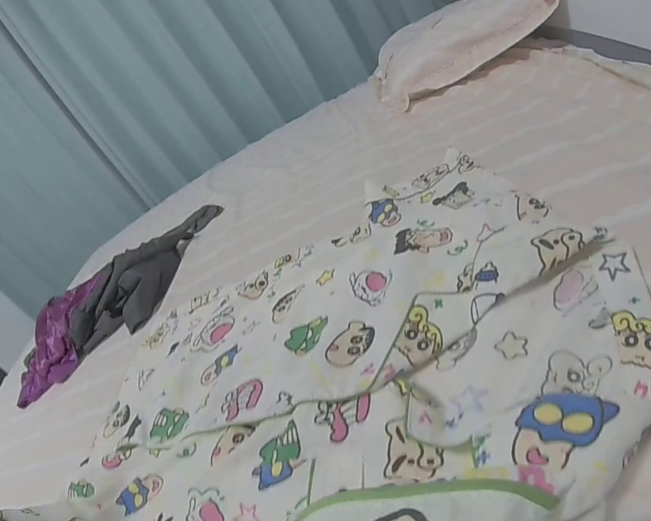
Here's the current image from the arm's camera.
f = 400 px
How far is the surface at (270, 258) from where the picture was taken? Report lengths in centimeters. 56.9
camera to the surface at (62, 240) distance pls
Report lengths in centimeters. 216.2
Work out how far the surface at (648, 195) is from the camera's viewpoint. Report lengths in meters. 0.290
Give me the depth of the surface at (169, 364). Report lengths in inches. 19.3
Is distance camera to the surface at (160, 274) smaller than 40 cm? Nope.
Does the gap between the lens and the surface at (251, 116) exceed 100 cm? Yep.
